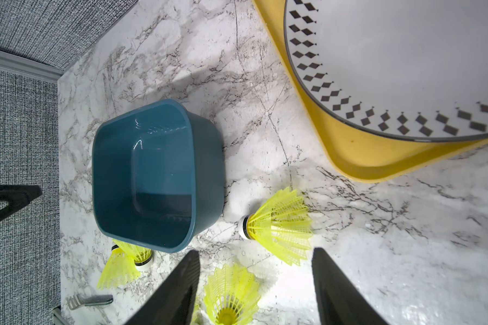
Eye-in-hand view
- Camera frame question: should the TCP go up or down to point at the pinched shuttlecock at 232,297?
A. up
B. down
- B
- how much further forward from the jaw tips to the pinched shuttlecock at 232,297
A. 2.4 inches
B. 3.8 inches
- A
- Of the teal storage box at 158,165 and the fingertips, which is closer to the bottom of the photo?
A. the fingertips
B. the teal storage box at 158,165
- A
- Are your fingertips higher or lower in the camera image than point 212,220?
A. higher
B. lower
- B
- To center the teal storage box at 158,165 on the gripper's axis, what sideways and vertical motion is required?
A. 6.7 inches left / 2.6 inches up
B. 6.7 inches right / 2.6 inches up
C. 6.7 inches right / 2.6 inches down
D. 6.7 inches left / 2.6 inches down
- D
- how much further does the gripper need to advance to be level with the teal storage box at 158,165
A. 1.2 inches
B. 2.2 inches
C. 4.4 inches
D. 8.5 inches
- D
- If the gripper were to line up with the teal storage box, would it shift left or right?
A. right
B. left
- B
